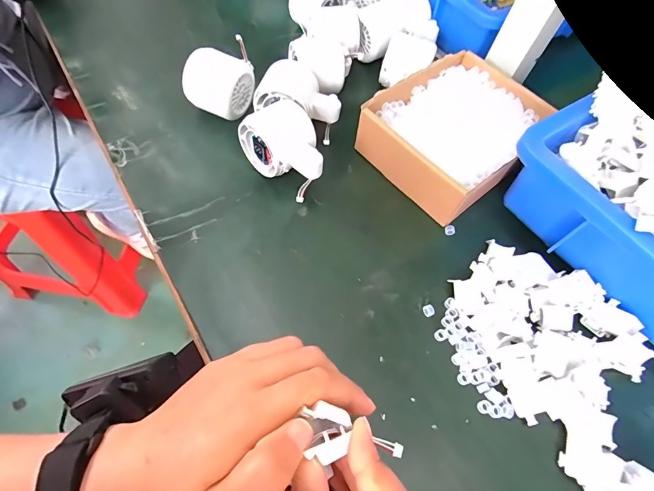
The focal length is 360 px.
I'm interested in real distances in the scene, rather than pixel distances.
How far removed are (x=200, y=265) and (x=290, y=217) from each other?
91 mm

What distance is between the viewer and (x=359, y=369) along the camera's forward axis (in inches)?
10.87

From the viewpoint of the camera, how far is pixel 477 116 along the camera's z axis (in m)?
0.394

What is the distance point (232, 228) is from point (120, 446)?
0.591ft

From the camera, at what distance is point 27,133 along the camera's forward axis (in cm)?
54.6

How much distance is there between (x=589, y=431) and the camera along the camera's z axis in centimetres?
26.1

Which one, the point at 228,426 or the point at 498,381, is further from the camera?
the point at 498,381

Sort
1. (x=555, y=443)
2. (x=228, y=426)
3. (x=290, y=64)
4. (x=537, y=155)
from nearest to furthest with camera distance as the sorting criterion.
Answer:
(x=228, y=426) → (x=555, y=443) → (x=537, y=155) → (x=290, y=64)

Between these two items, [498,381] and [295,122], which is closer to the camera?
[498,381]

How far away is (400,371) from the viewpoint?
0.278m

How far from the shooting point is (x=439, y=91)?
397 millimetres

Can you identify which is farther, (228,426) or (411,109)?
(411,109)

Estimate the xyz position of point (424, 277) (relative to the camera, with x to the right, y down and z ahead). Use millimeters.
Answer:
(86, 28, 320)

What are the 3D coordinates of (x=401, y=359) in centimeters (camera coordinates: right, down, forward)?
(5.8, 8.9, 28.3)

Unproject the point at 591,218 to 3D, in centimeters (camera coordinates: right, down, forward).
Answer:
(20.5, -2.1, 28.1)

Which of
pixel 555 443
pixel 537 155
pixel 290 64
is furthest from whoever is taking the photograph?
pixel 290 64

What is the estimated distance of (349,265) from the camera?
1.053ft

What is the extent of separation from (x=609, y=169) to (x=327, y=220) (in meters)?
0.245

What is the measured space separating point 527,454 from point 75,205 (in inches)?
26.77

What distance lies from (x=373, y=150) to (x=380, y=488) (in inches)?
11.80

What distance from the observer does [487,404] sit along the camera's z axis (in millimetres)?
270

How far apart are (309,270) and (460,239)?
147 mm

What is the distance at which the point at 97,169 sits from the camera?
561mm
